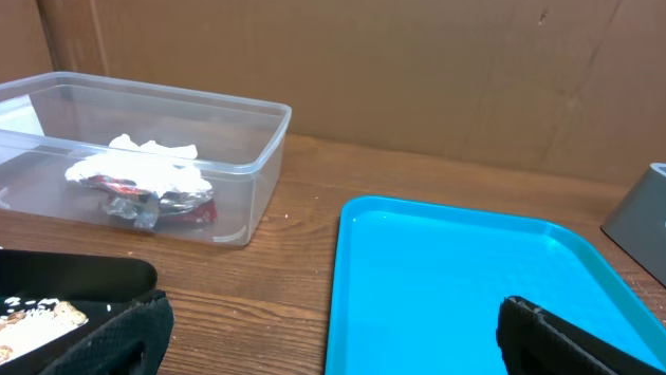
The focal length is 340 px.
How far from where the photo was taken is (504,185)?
0.55 metres

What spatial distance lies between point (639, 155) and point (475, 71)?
33.7 centimetres

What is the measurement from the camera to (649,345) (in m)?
0.30

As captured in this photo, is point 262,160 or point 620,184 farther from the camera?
point 620,184

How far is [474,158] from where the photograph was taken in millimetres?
613

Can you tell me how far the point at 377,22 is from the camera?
1.679ft

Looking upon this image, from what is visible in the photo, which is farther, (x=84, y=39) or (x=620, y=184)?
(x=620, y=184)

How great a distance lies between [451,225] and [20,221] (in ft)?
1.53

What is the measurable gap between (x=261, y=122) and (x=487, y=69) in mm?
360

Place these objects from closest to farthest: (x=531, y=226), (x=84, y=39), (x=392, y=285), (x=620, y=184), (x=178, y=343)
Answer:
(x=178, y=343) < (x=392, y=285) < (x=531, y=226) < (x=84, y=39) < (x=620, y=184)

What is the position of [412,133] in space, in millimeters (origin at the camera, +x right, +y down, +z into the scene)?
(139, -94, 599)

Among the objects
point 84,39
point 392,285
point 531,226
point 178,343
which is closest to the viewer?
point 178,343

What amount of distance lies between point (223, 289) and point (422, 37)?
1.470 ft

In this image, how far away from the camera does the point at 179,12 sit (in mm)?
529

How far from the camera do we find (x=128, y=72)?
0.59 m

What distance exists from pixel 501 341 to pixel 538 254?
360 mm

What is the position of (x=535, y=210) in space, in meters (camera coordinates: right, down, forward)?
(0.292, 0.034, 0.488)

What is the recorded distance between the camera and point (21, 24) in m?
0.52

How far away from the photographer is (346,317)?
0.933 feet

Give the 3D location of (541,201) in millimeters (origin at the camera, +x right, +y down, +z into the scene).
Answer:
(318, 21, 516)

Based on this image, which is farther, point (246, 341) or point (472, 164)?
point (472, 164)

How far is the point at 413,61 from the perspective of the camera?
0.54 metres

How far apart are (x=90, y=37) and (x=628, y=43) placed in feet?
2.75
